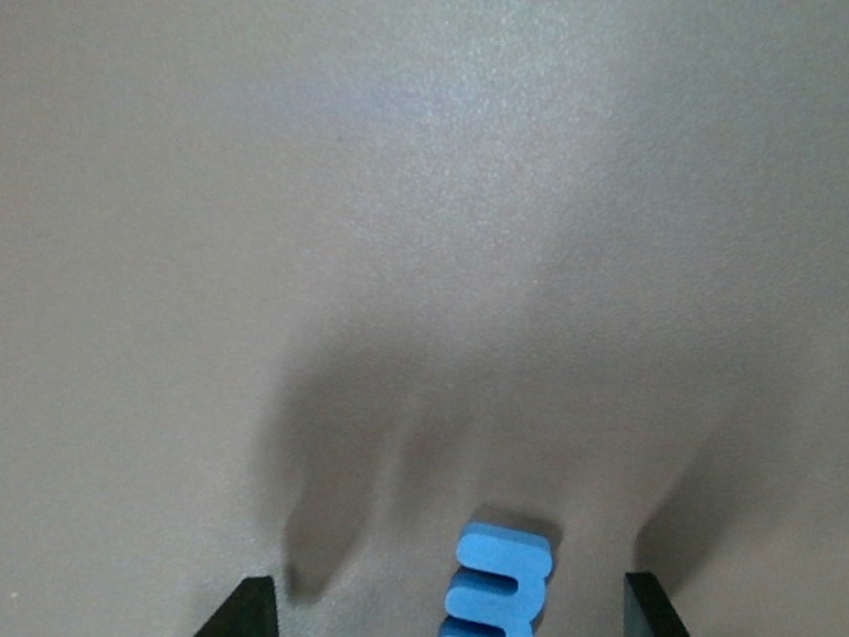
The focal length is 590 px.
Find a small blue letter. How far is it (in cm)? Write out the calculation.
Position in the image: (493, 602)
Opposite edges: (448, 590), (540, 611)
Size in pixels = sqrt((540 - 448)**2 + (611 - 590)**2) = 94 px
Actual size ~ 2.3 cm
Depth = focal length * actual size / size in pixels = 590 * 2.3 / 94 = 14.4 cm
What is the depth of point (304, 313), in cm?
14.6
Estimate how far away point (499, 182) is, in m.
0.141
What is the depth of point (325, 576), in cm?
15.5
